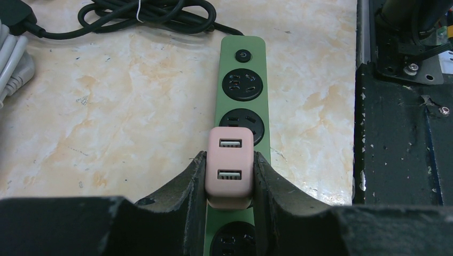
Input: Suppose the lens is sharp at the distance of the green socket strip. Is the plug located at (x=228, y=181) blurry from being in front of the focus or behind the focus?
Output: in front of the focus
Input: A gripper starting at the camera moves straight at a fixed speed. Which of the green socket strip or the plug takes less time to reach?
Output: the plug
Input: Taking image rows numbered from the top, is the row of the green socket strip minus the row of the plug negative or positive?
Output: negative
